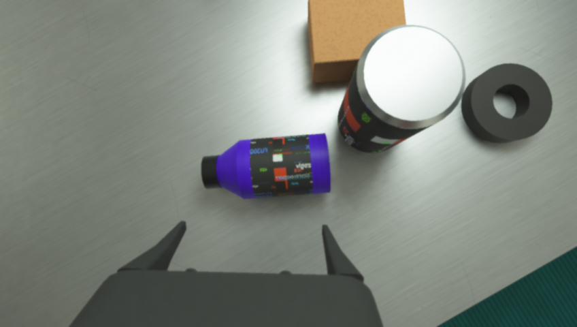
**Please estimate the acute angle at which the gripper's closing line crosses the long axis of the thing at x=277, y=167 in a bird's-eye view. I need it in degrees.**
Approx. 6°.

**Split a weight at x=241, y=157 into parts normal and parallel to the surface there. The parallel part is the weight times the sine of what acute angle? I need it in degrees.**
Approx. 18°.

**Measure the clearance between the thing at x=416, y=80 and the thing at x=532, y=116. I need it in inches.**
Approx. 2 inches.

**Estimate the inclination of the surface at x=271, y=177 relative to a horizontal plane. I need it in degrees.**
Approx. 24°.

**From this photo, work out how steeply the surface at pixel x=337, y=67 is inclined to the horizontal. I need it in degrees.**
Approx. 90°.

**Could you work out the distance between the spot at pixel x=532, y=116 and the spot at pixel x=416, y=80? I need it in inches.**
Approx. 7 inches.

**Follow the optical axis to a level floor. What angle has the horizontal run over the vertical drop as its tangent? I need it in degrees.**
Approx. 6°.

